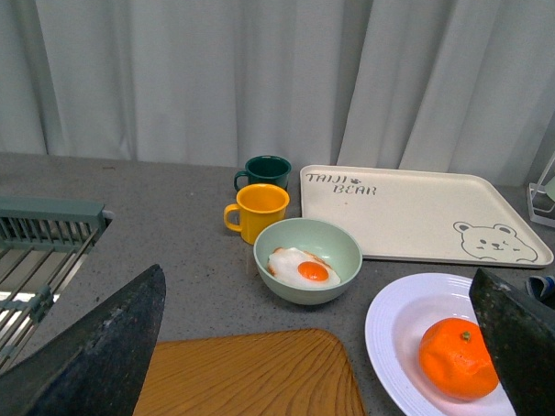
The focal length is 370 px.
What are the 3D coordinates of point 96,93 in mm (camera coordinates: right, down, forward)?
(-335, -213, 679)

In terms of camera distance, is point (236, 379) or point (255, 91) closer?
point (236, 379)

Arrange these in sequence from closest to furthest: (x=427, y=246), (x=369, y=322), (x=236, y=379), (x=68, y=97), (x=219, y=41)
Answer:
1. (x=236, y=379)
2. (x=369, y=322)
3. (x=427, y=246)
4. (x=219, y=41)
5. (x=68, y=97)

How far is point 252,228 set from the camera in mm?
521

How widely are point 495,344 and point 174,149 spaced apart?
28.06 inches

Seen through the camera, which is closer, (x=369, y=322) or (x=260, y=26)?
(x=369, y=322)

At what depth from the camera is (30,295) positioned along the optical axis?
1.659 ft

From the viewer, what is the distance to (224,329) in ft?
1.356

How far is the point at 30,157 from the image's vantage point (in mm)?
757

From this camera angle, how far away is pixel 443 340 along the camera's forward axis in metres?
0.351

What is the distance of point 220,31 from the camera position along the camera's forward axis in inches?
23.88

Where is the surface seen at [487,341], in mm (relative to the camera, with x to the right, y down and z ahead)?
(53, 34, 91)

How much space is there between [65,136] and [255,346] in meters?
0.598

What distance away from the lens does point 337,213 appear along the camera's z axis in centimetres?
62.3

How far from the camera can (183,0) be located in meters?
0.585

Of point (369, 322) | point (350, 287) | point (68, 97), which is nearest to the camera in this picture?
point (369, 322)

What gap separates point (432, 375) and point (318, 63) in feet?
1.633

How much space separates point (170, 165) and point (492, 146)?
0.634 metres

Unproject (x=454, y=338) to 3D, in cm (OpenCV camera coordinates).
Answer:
(17.1, 12.6, 34.8)

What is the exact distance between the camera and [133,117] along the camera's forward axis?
0.712 m

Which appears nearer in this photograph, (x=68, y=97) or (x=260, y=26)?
(x=260, y=26)

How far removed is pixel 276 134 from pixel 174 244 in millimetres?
299

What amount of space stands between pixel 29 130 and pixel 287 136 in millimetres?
516
